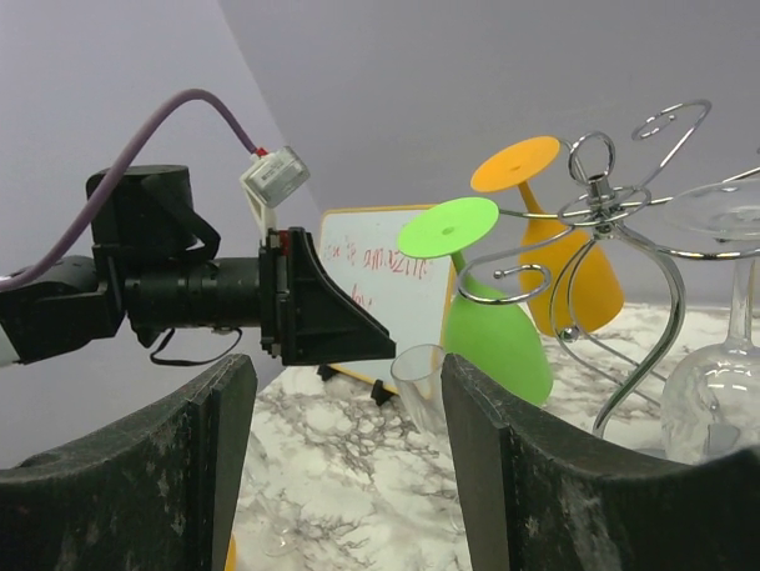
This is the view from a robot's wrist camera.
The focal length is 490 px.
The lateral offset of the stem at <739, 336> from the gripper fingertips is 19.8cm to the right.
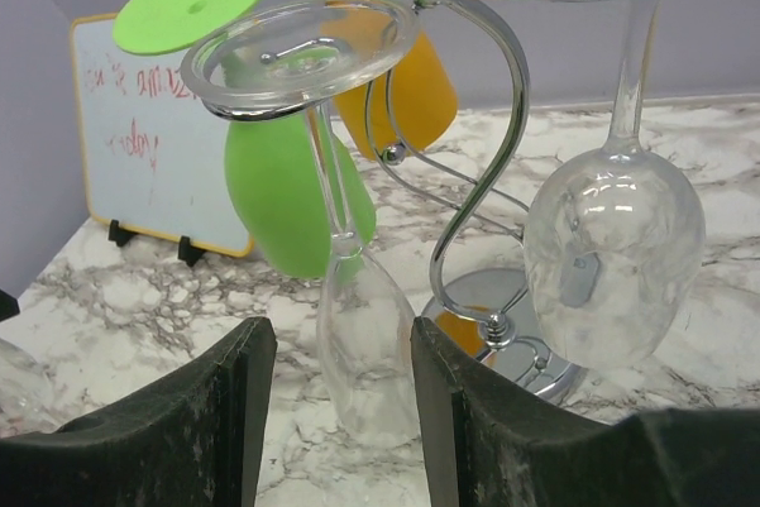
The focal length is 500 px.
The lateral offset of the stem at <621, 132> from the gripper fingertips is 10.3cm to the right.
